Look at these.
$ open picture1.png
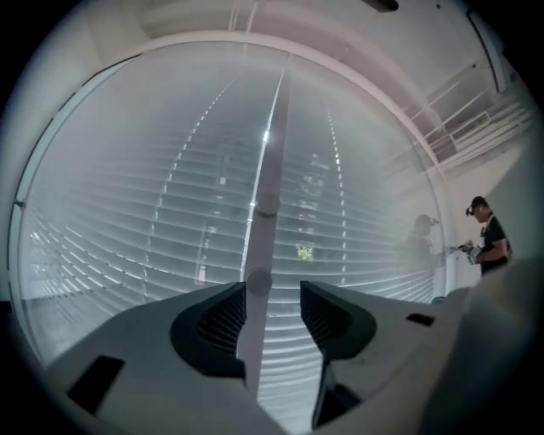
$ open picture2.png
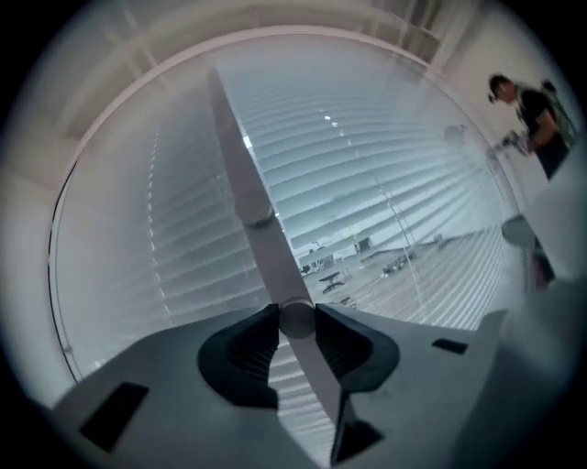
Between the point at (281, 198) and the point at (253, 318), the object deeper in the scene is the point at (281, 198).
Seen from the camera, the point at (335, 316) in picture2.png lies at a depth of 70 millimeters.
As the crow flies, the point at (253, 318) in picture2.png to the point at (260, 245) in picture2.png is 58 millimeters.
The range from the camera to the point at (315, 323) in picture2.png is 94 millimeters.
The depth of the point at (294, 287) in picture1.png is 192 millimeters.
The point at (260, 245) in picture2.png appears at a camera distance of 111 millimeters.
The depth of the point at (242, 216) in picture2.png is 109 millimeters.
